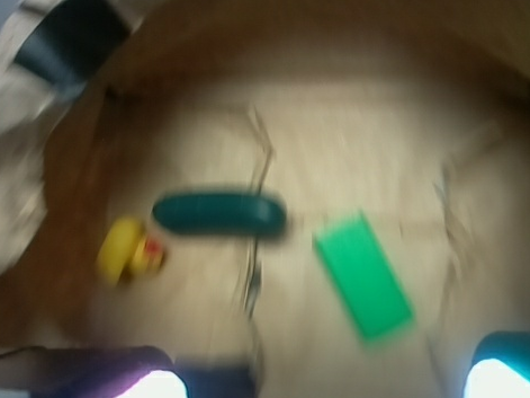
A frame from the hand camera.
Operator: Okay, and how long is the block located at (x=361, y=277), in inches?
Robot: The longest visible dimension of the block located at (x=361, y=277) is 2.5 in.
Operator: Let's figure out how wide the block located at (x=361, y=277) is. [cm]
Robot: The width across the block located at (x=361, y=277) works out to 3.2 cm.
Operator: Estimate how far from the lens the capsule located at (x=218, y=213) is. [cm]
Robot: Relative to the camera, the capsule located at (x=218, y=213) sits at a depth of 19.3 cm.
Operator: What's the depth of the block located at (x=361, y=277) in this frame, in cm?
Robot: Looking through the camera, the block located at (x=361, y=277) is about 19.8 cm away.
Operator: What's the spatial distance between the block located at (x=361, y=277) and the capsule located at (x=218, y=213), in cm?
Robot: The real-world distance between the block located at (x=361, y=277) and the capsule located at (x=218, y=213) is approximately 8.2 cm.
